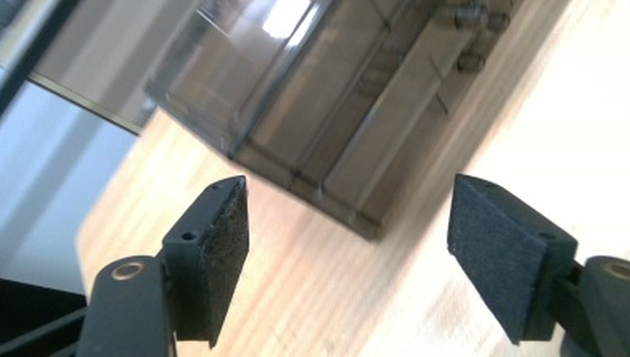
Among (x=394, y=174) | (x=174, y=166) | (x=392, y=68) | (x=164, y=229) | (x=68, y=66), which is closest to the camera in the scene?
(x=392, y=68)

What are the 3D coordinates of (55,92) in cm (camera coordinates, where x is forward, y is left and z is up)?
(113.6, 85.7, 28.4)

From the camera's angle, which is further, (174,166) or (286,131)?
(174,166)

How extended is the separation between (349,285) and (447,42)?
0.433 feet

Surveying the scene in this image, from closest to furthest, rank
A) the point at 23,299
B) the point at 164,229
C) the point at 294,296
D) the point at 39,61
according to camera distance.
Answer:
the point at 294,296
the point at 164,229
the point at 39,61
the point at 23,299

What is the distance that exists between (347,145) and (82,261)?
40.9 centimetres

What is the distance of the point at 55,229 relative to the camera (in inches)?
48.98

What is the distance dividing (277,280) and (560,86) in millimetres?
187

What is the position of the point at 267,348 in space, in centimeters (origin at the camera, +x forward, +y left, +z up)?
(20.5, 2.8, -10.1)

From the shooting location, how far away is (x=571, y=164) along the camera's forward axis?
0.15 metres

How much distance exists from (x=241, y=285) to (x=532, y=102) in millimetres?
204

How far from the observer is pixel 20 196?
1.15m

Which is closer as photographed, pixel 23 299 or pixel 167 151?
pixel 167 151

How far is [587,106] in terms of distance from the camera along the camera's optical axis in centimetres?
15.7

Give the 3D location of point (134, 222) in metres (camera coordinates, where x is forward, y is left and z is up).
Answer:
(0.372, 0.195, -0.048)

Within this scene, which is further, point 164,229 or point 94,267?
point 94,267

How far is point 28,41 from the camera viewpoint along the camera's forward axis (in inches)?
36.29

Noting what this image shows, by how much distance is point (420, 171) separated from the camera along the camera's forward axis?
0.19m

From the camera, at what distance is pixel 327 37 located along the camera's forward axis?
12.6cm

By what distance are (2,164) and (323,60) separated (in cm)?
138.9

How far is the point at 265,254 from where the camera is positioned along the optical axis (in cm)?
23.7

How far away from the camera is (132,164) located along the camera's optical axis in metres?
0.44

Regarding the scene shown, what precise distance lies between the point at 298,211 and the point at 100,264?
0.908 feet
